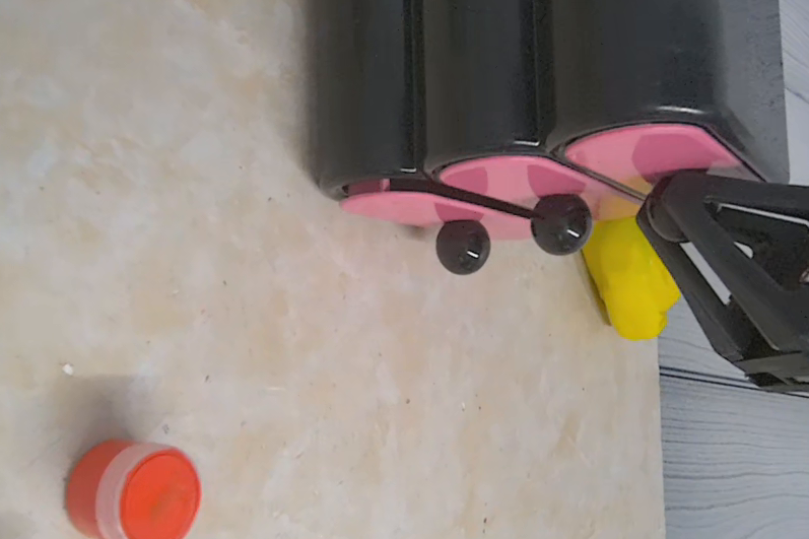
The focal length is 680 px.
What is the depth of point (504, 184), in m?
0.32
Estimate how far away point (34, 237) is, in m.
0.23
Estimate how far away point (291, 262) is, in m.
0.32
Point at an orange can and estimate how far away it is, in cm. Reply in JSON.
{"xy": [131, 484], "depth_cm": 21.3}
